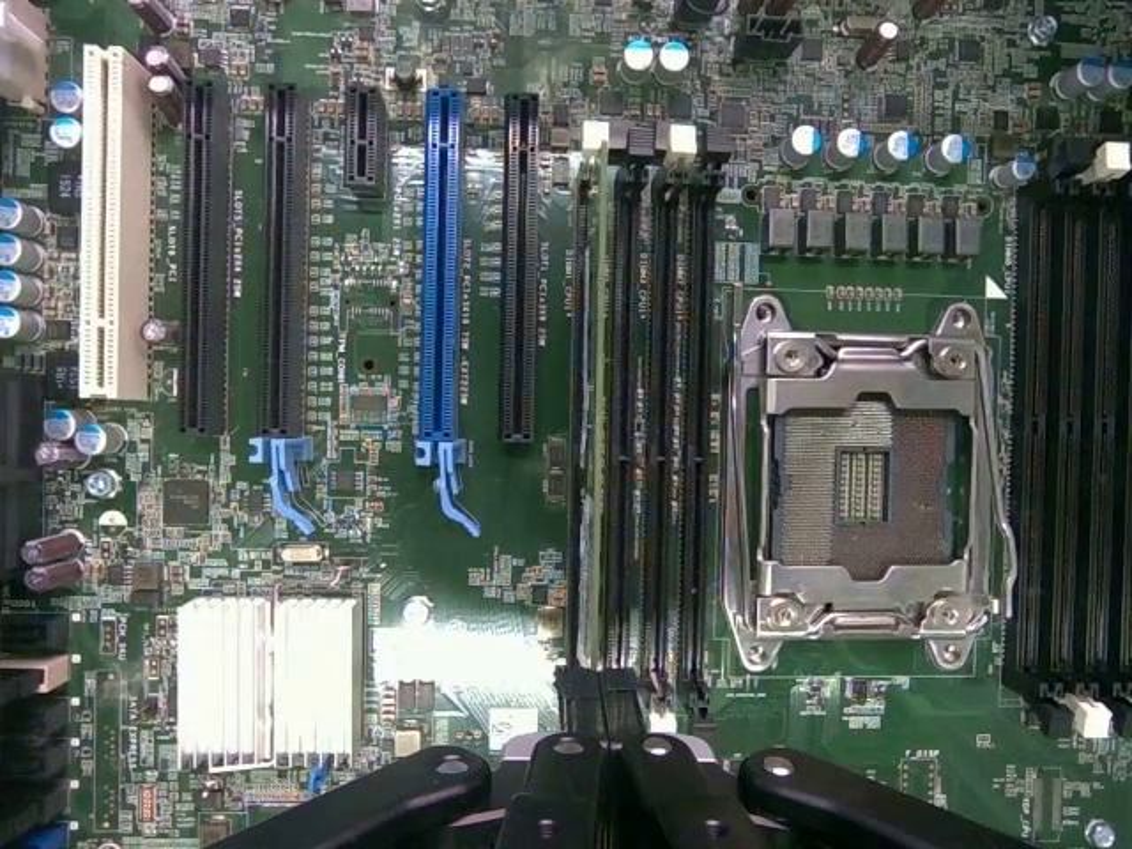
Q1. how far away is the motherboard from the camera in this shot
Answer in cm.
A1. 18.8 centimeters

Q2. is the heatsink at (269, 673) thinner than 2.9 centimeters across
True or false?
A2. false

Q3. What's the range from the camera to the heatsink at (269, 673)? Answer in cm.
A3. 17.8 centimeters

